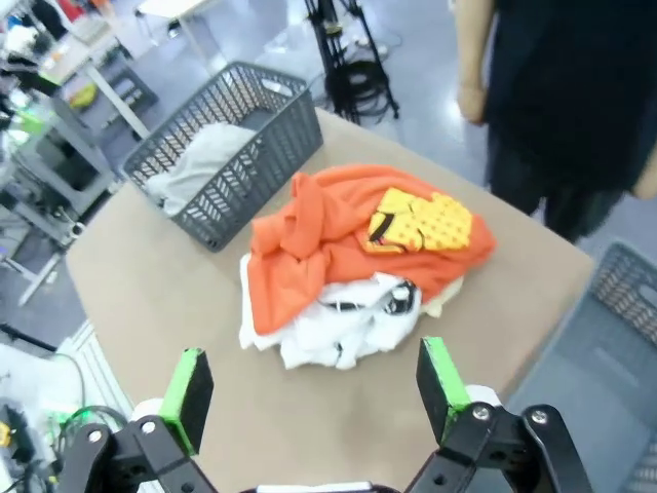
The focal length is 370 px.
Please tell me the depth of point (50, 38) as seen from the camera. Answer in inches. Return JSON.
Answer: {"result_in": 60.0}
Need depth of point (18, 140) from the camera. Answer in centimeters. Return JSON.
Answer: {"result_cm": 148.2}
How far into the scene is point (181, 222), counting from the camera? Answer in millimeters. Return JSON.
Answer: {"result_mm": 493}
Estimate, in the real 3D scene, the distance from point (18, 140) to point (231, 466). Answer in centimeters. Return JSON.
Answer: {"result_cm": 212.9}
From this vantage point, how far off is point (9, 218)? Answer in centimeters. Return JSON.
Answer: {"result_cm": 213.5}
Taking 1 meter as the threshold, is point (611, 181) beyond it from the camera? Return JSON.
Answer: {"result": false}
